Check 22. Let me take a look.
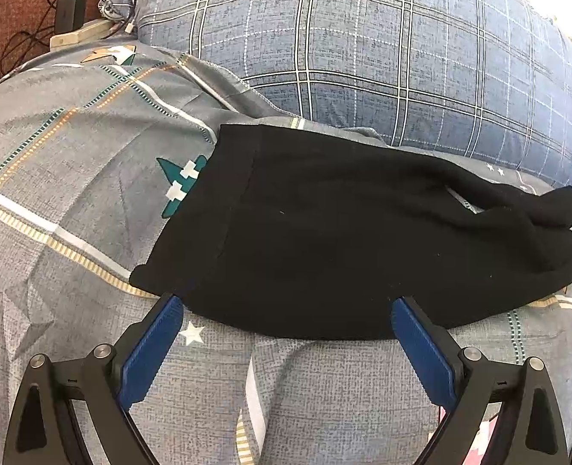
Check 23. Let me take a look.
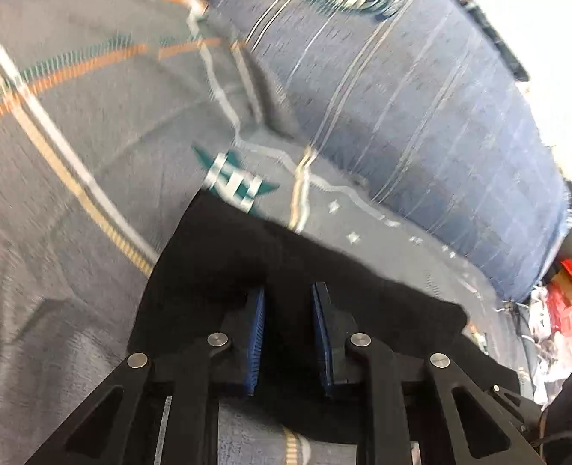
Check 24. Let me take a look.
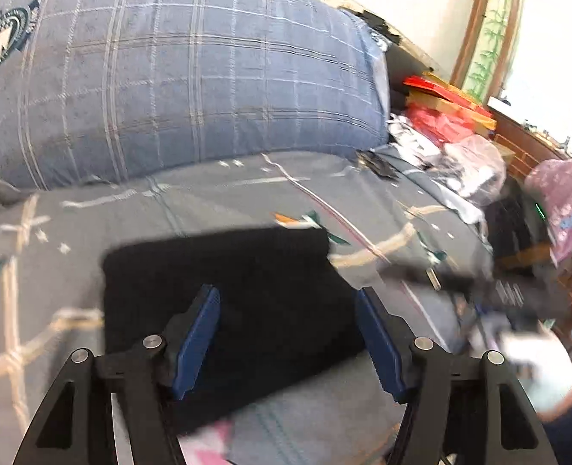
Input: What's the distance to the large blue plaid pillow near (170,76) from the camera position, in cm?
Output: 36
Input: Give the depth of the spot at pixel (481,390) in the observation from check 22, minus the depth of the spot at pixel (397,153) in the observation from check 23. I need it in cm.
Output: -36
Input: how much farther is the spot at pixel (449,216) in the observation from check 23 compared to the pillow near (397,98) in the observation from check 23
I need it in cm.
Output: 11
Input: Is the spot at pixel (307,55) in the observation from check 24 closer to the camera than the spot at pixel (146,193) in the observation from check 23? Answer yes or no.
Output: no
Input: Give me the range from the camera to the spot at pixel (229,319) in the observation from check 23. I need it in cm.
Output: 9
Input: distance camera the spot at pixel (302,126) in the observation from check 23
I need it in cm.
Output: 38
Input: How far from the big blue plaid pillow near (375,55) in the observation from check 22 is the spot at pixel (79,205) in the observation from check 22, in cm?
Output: 40
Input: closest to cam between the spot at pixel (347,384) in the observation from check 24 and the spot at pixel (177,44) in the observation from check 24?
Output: spot at pixel (347,384) in the observation from check 24
